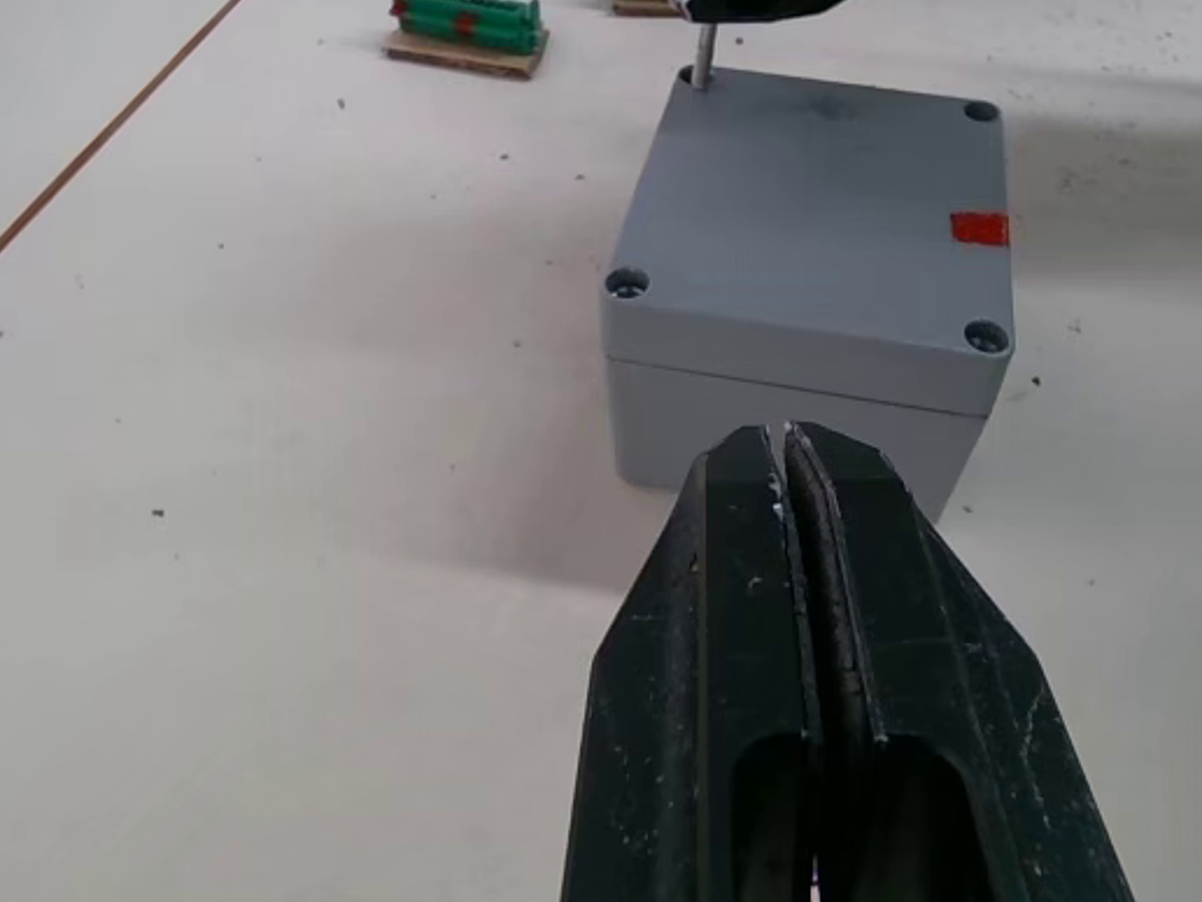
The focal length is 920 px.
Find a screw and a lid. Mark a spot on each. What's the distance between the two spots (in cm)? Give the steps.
Screw: at (706, 50), depth: about 18.2 cm
Lid: at (842, 194), depth: about 16.9 cm
Gap across the image: about 4.0 cm
Depth gap = 18.2 - 16.9 = 1.3 cm
Total distance = sqrt(gap across the image^2 + depth gap^2) = sqrt(4.0^2 + 1.3^2) = 4.2 cm
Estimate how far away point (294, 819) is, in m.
0.15
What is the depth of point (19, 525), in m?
0.18
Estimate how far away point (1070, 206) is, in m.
0.26
